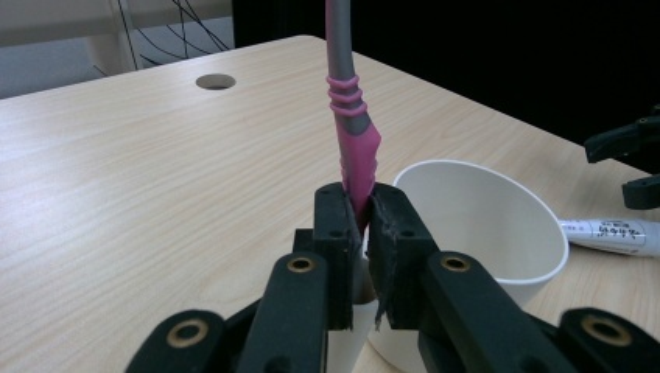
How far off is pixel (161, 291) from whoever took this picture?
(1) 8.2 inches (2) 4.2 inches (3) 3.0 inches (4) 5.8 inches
1
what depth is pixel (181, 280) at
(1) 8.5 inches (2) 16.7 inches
1
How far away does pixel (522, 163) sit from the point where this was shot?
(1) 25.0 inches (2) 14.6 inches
2
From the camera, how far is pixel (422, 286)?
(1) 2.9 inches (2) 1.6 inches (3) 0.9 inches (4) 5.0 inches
1
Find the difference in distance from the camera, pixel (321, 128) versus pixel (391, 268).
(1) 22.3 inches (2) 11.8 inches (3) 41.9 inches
2
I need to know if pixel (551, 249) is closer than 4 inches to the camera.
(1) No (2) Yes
1
